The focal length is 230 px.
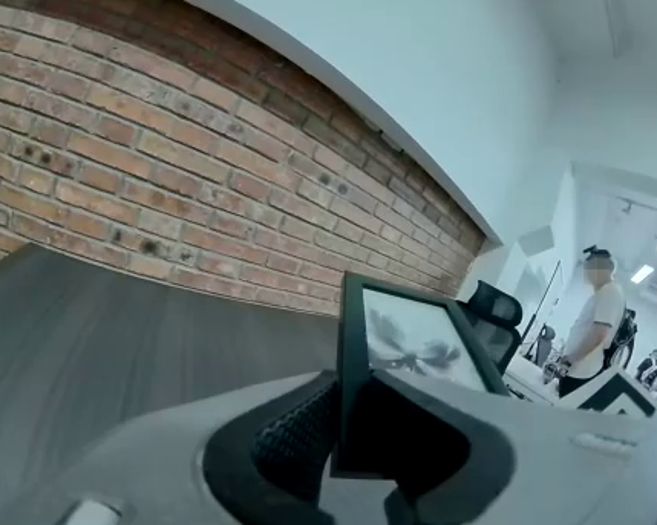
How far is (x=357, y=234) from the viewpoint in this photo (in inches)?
32.81

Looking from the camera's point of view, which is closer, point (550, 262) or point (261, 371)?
point (261, 371)

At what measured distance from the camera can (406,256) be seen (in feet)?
3.258

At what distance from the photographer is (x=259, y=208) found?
2.126 feet

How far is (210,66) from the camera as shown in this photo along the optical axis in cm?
45.2

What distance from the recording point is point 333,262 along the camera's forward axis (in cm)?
82.6

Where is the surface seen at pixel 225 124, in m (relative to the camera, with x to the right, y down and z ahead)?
(-0.270, -0.348, 0.528)

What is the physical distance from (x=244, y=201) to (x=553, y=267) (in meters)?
2.648

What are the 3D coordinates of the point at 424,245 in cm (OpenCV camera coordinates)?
(45.3, -8.0, 102.7)

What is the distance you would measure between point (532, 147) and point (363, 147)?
1.209 meters

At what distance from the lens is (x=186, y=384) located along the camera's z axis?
0.349 metres

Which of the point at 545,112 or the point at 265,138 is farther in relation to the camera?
the point at 545,112

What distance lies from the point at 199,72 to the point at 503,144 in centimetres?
125.6

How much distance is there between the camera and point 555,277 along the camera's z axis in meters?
1.788

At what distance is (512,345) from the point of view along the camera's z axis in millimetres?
995

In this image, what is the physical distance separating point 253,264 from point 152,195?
333mm

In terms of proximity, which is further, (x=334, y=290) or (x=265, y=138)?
(x=334, y=290)

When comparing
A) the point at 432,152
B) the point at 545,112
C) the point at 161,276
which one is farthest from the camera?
the point at 545,112

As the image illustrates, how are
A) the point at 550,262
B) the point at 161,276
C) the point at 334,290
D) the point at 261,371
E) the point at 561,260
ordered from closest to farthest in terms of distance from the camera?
the point at 261,371, the point at 161,276, the point at 334,290, the point at 550,262, the point at 561,260

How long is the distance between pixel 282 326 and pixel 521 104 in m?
1.588

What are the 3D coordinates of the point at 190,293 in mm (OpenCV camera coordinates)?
(-390, 86, 617)

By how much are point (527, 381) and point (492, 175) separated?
1211 mm

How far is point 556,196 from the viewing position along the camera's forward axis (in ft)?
3.107
